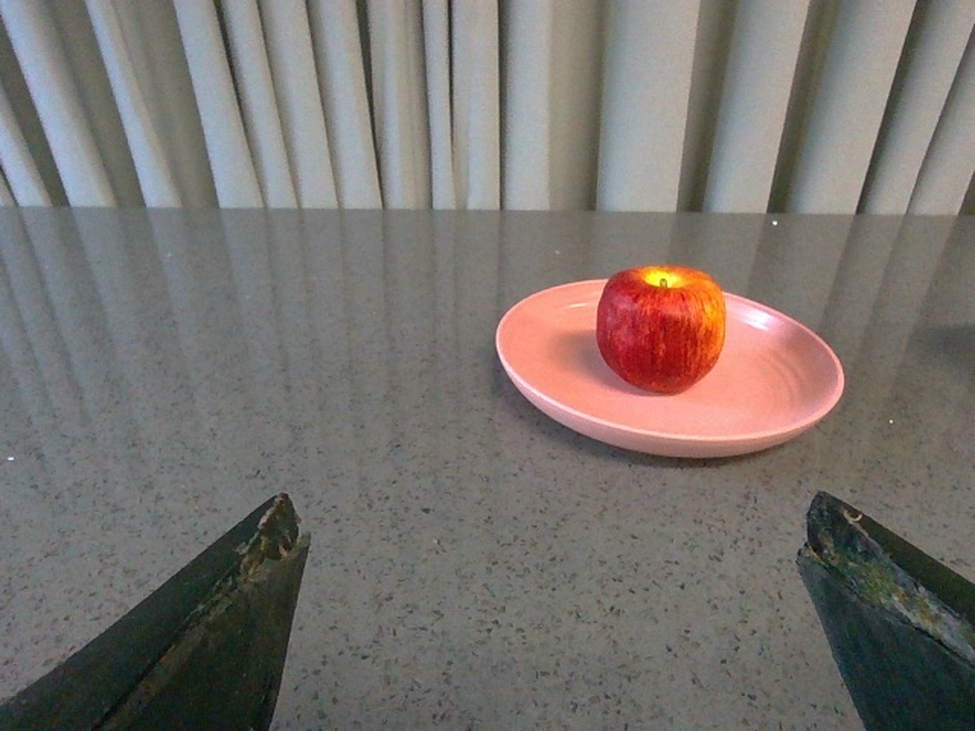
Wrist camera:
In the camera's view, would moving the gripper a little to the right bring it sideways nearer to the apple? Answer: yes
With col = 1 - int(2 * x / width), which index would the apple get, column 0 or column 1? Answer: column 0
